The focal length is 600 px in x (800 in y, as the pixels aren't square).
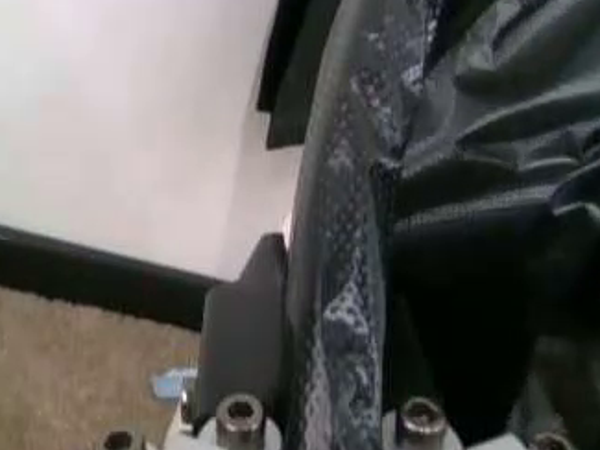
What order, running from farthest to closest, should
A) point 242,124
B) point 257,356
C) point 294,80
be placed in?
1. point 242,124
2. point 294,80
3. point 257,356

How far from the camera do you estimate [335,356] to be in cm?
9.1

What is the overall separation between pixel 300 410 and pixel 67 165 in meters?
0.42

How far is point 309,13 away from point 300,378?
1.035 feet

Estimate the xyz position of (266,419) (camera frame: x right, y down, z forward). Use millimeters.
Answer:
(-5, 24, 96)

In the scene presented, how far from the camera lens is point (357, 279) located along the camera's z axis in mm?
94

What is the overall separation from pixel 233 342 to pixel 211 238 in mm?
432

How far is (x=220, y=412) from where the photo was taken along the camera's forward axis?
0.09 meters

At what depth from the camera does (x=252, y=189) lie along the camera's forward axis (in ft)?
1.69

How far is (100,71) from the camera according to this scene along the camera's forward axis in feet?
1.41

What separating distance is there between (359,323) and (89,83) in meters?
0.39

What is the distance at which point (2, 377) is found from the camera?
0.46 meters

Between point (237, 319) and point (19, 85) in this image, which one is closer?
point (237, 319)

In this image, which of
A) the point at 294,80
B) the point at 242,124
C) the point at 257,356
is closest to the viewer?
the point at 257,356

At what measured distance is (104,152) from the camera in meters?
0.47

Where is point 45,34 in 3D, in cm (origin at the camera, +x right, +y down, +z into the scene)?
(-17.7, -10.0, 40.6)

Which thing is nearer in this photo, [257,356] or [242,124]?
[257,356]

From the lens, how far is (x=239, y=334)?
112 mm

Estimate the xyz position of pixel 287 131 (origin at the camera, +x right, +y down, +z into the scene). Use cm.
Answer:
(-1.0, -4.9, 42.6)

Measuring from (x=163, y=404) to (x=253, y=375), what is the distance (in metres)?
0.44

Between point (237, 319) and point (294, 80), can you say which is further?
point (294, 80)

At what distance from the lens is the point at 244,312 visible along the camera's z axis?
0.12 metres

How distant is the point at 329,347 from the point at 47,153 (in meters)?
0.42
